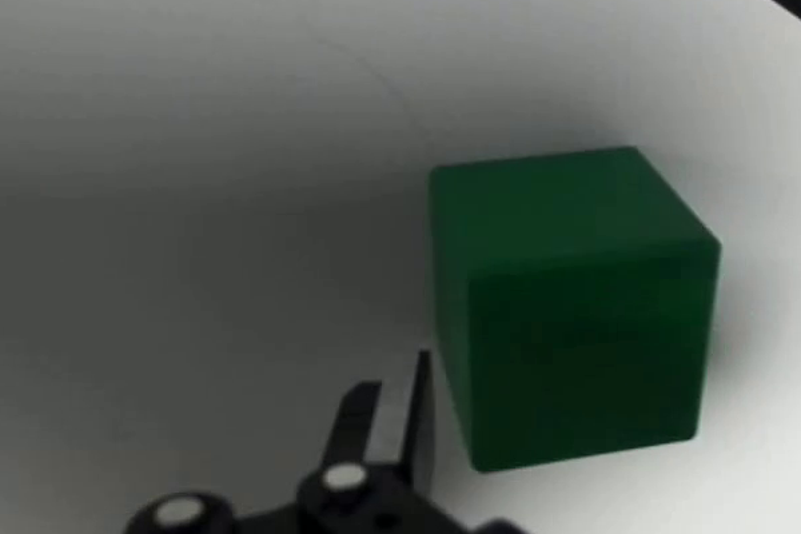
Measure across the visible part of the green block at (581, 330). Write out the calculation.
True span ~ 6.7 cm
Edge pixels: (564, 154), (594, 454)
Span in pixels = sqrt((594 - 564)**2 + (454 - 154)**2) = 301 px
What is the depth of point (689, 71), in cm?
21.3
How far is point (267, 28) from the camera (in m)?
0.187
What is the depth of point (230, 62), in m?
0.189
